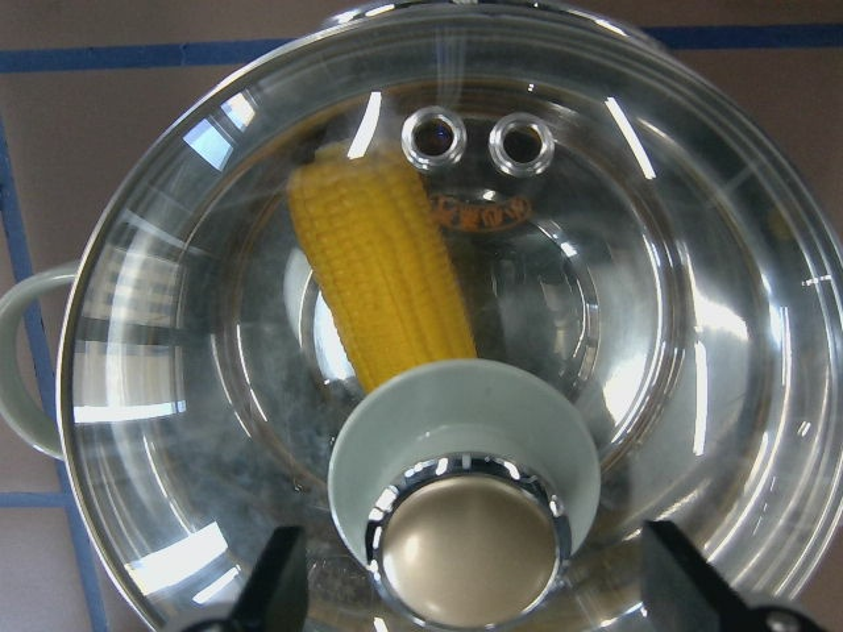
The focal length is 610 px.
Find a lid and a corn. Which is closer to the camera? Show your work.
Lid: pixel (659, 329), depth ≈ 25.9 cm
Corn: pixel (376, 277), depth ≈ 21.5 cm
Compare the depths: 21.5 < 25.9
Answer: corn
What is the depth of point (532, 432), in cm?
14.7
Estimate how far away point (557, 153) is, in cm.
22.1
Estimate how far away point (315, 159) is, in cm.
19.7
